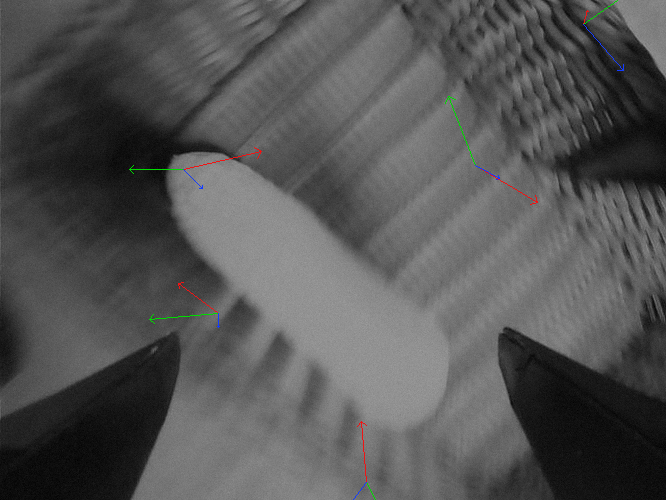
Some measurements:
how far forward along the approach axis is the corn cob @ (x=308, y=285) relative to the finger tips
3.4 inches from the fingertips.
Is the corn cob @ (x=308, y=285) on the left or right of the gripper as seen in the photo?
Left for the corn cob @ (x=308, y=285).
